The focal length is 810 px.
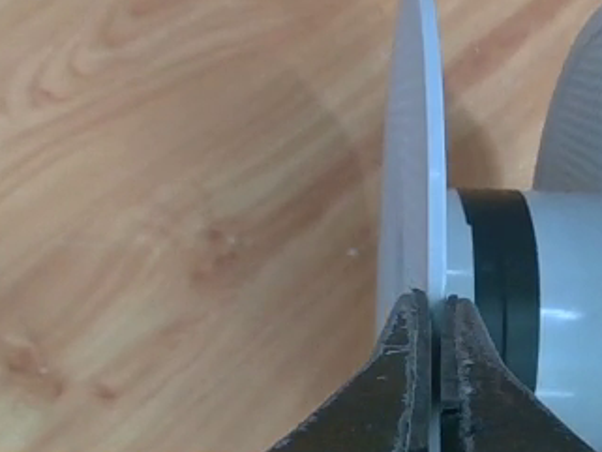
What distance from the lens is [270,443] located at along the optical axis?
0.35m

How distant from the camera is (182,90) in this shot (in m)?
0.36

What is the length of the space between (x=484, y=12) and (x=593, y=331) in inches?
8.30

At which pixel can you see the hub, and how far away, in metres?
(582, 304), 0.188 metres

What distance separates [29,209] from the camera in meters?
0.36

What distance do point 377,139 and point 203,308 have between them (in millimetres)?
103

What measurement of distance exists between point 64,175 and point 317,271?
112mm

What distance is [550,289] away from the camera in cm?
18.9

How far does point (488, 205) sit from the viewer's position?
205 mm

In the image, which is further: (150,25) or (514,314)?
(150,25)

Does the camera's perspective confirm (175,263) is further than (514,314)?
Yes

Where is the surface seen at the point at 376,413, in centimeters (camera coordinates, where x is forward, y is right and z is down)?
(9.1, 0.9, 2.1)

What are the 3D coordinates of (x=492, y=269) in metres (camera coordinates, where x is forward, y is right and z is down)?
(0.191, 0.046, 0.010)

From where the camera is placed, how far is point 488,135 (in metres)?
0.35

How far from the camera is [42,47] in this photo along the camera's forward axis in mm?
365

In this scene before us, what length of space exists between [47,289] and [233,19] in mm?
138

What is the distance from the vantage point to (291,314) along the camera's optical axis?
0.35 metres
